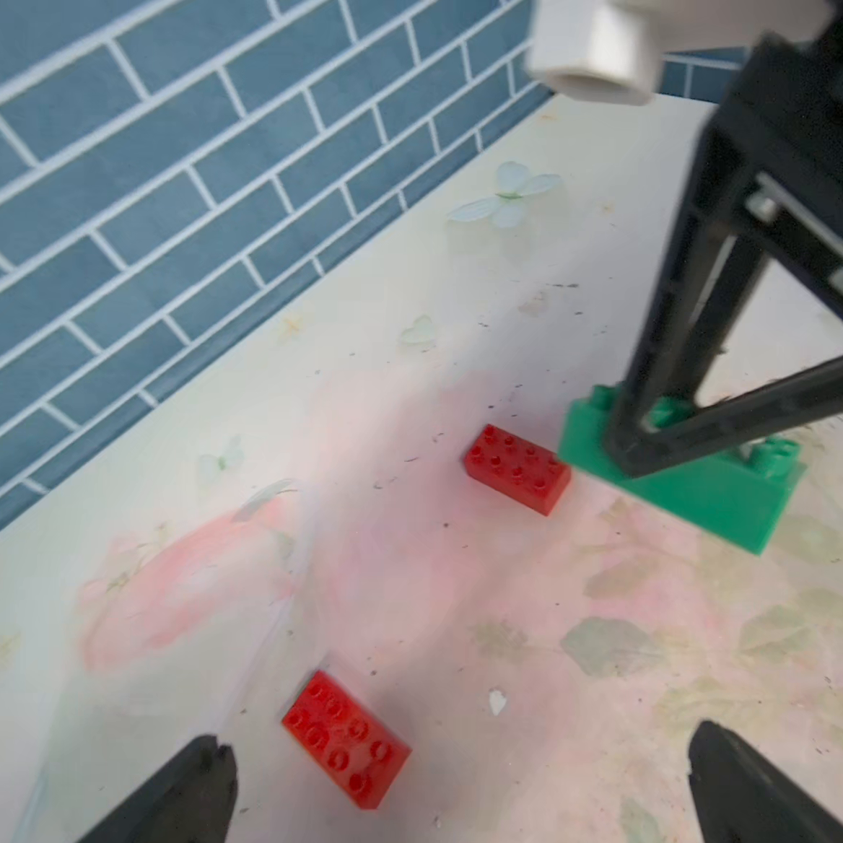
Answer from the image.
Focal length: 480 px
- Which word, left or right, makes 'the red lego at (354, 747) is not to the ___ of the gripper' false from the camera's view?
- Left.
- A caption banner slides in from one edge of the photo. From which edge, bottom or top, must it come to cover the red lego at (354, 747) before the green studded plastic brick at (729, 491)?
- Bottom.
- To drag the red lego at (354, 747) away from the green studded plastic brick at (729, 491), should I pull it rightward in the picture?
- No.
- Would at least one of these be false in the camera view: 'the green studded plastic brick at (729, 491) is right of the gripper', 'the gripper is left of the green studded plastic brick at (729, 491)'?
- No.
